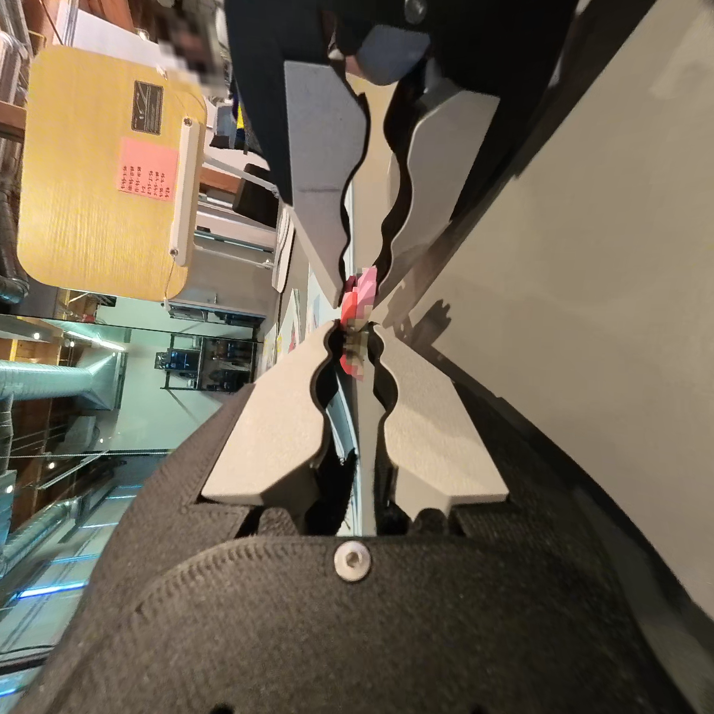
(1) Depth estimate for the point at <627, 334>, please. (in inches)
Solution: 3.0 inches.
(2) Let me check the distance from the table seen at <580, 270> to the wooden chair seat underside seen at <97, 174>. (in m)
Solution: 0.628 metres.
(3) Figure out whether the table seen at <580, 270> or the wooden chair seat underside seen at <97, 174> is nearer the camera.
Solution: The table.
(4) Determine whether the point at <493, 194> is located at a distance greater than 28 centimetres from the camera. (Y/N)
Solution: N.
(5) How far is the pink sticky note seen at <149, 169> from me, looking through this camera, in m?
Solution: 0.455 metres.
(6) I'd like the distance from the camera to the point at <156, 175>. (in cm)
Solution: 45.7 centimetres.
